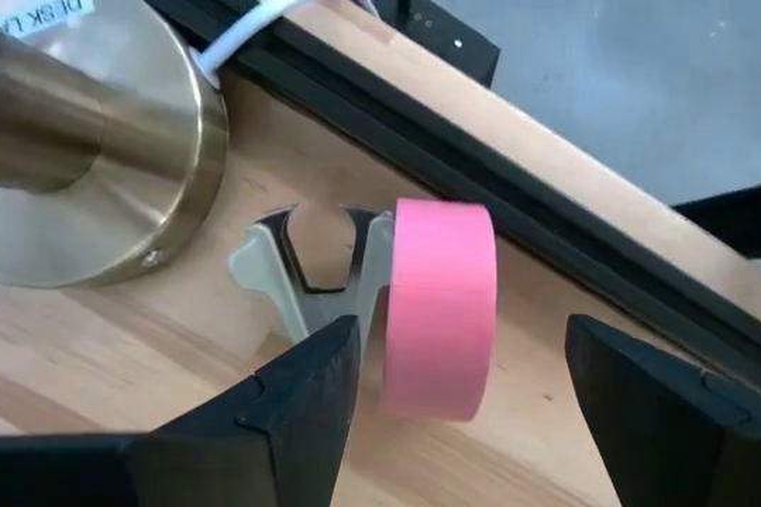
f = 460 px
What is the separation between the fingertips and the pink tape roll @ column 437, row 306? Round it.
~0.01 meters.

